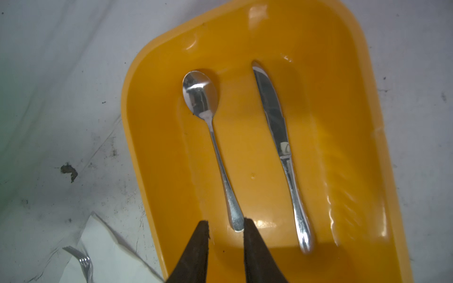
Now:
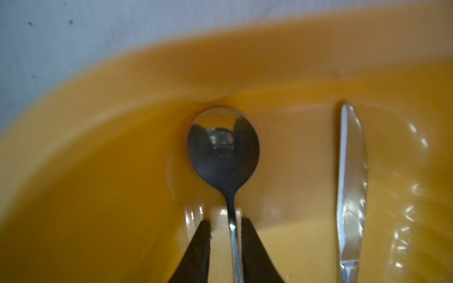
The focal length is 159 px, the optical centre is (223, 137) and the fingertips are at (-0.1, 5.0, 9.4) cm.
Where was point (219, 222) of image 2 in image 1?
[207, 139]
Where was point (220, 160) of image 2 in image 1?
[202, 101]
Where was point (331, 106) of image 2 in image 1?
[251, 65]
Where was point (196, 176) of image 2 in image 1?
[192, 114]
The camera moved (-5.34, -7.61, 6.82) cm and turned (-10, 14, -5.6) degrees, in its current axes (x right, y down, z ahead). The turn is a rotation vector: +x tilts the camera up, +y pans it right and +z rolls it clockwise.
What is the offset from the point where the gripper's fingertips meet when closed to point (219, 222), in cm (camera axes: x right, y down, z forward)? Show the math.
Match in image 1: (207, 139)
Lens distortion: small
With the camera's turn undone = (207, 139) rotated by (10, -14, 5.6) degrees = (167, 107)
Parallax in y = 107 - 222 = -115 px
Pixels from centre = 107 - 137 = -30 px
Depth = (focal length * move down - pixels from centre * move ahead) / parallax = (159 * (-7.61) - (-30) * 6.82) / (-115) = (-1209.99 - (-204.6)) / (-115) = -1005.39 / (-115) = 8.7 cm
Right of the camera: about -0.2 cm
Down from the camera: about 4.4 cm
Offset = (right, down, depth) - fingertips = (-0.2, 4.4, 8.7) - (-0.1, 5.0, 9.4) = (-0.1, -0.6, -0.7) cm
Between the fingers? yes
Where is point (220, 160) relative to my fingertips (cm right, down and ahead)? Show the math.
Match in image 1: (202, 101)
Lens distortion: small
With the camera's turn undone = (202, 101) rotated by (10, -14, 5.6) degrees = (163, 62)
Parallax in y = 62 - 160 = -98 px
Pixels from centre = 62 - 137 = -75 px
Depth = (focal length * move down - pixels from centre * move ahead) / parallax = (159 * (-7.61) - (-75) * 6.82) / (-98) = (-1209.99 - (-511.5)) / (-98) = -698.49 / (-98) = 7.1 cm
Right of the camera = (x - centre x) * depth / focal length = (220 - 223) * 7.1 / 159 = -0.1 cm
Down from the camera = (y - centre y) * depth / focal length = (160 - 137) * 7.1 / 159 = 1.0 cm
Offset = (right, down, depth) - fingertips = (-0.1, 1.0, 7.1) - (-0.1, 5.0, 9.4) = (0.0, -4.0, -2.3) cm
Between the fingers? no
